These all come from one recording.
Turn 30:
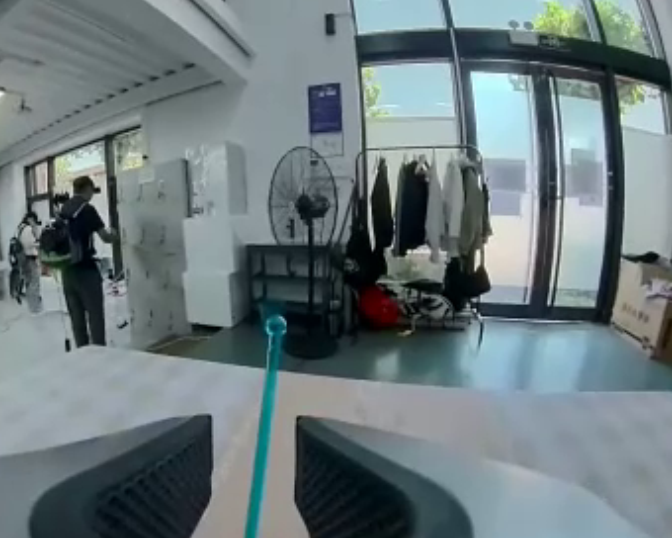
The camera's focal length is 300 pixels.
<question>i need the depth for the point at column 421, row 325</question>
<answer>About 2.62m</answer>
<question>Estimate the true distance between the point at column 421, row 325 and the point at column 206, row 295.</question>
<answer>About 1.91m</answer>
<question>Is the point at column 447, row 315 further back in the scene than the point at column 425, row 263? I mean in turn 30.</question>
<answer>Nope</answer>
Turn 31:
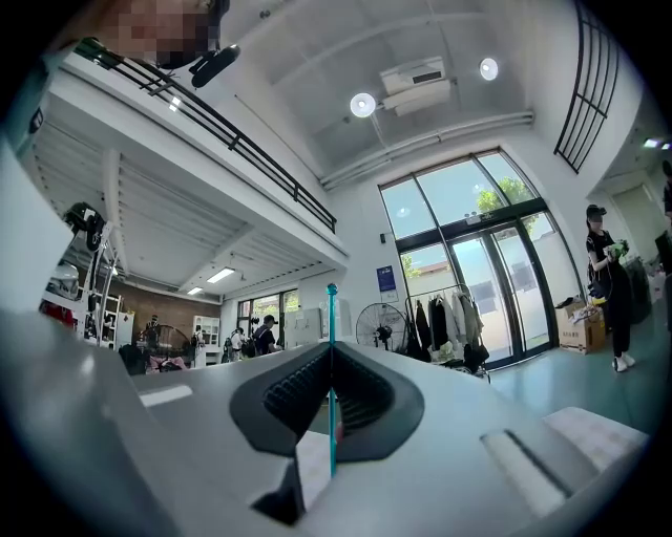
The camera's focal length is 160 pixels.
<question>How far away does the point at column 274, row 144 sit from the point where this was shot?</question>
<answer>About 2.59m</answer>
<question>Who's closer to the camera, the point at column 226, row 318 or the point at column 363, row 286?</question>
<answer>The point at column 363, row 286</answer>
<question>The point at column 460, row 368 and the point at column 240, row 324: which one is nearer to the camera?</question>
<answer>The point at column 460, row 368</answer>
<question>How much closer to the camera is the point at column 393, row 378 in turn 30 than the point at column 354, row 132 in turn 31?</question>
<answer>1.64m</answer>
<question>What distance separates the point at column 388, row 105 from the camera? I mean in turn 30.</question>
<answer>About 2.64m</answer>
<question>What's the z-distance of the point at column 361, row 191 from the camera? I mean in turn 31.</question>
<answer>About 3.71m</answer>
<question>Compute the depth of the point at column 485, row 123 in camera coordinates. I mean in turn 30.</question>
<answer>About 2.60m</answer>
